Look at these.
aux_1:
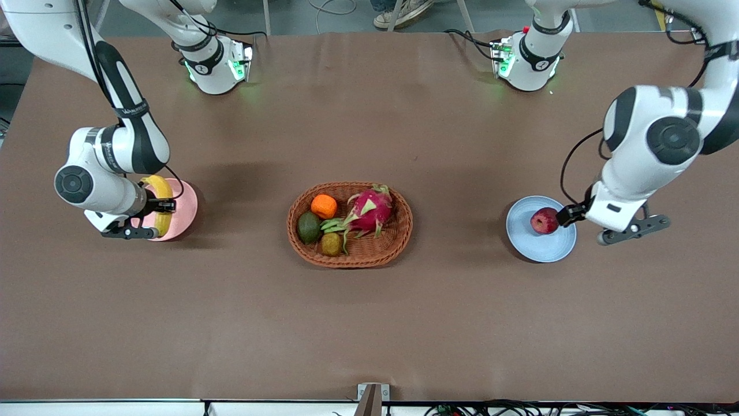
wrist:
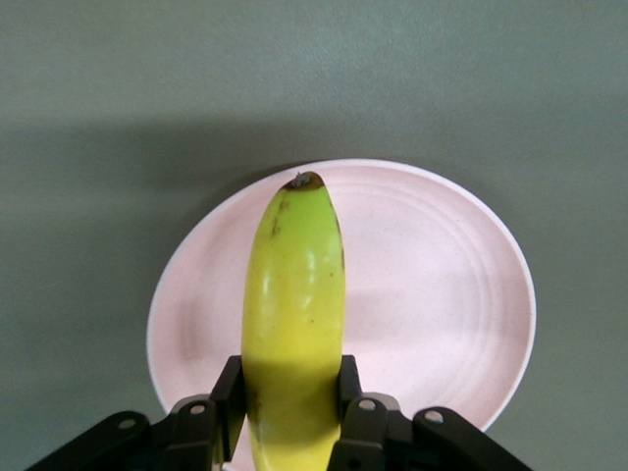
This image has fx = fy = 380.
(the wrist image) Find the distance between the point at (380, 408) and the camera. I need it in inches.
5
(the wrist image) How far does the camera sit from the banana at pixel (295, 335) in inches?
5
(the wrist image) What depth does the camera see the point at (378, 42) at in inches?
7
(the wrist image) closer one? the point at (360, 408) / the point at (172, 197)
point at (360, 408)
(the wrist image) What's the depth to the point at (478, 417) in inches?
8
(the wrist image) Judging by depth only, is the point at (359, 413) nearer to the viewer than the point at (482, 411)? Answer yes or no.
yes
